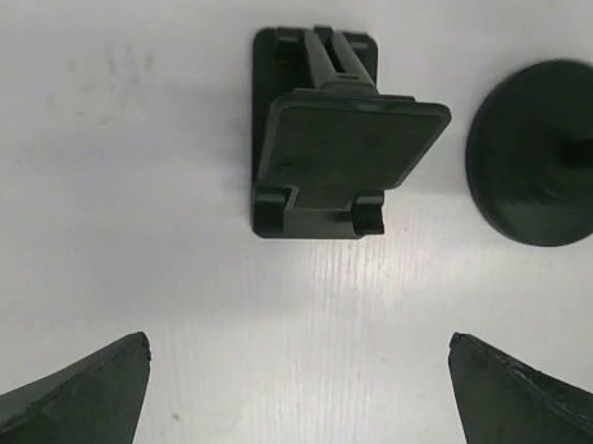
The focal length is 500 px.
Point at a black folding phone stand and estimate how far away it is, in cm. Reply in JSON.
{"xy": [336, 143], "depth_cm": 19.7}
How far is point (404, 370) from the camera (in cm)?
32.7
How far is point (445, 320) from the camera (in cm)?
32.4
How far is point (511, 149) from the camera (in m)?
0.295
